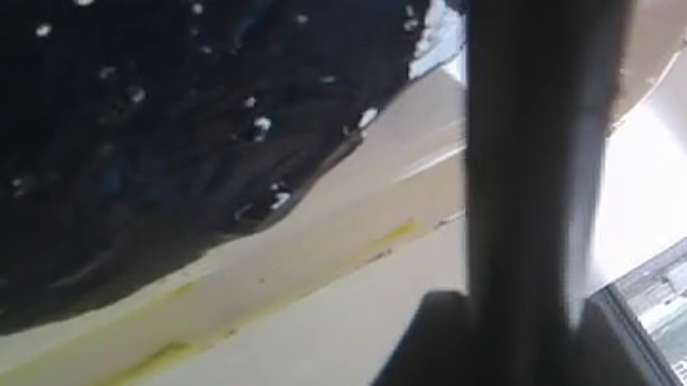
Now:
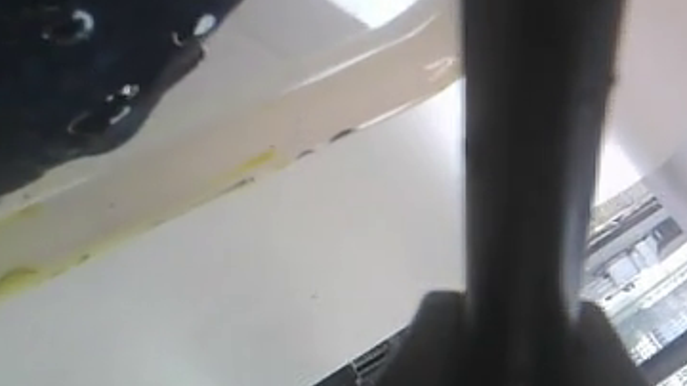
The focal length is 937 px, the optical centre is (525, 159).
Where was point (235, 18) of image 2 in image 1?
[394, 108]
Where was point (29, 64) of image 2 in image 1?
[210, 165]
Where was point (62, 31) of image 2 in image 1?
[244, 136]
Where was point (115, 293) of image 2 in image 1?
[244, 350]
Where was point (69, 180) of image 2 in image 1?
[224, 260]
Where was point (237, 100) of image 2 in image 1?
[381, 176]
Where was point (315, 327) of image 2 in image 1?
hidden
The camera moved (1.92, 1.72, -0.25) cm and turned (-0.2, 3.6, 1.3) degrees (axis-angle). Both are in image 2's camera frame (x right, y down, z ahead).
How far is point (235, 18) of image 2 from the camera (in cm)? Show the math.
Same point in image 1: (394, 108)
Lens distortion: small
With the camera's turn undone = (394, 108) rotated by (0.2, -3.6, -1.3) degrees = (332, 108)
Disparity in x = 332 - 235 = 97 px
Pixels from centre = 332 - 525 = -193 px
Depth = (focal length × move right - pixels from centre × move ahead) / disparity = (937 × 1.92 - (-193) × (-0.25)) / 97 = (1799.04 - 48.25) / 97 = 1750.79 / 97 = 18.0 cm
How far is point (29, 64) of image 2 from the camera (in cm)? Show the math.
Same point in image 1: (210, 165)
Lens distortion: small
With the camera's turn undone = (210, 165) rotated by (0.2, -3.6, -1.3) degrees = (143, 170)
Disparity in x = 143 - 29 = 114 px
Pixels from centre = 143 - 525 = -382 px
Depth = (focal length × move right - pixels from centre × move ahead) / disparity = (937 × 1.92 - (-382) × (-0.25)) / 114 = (1799.04 - 95.5) / 114 = 1703.54 / 114 = 14.9 cm
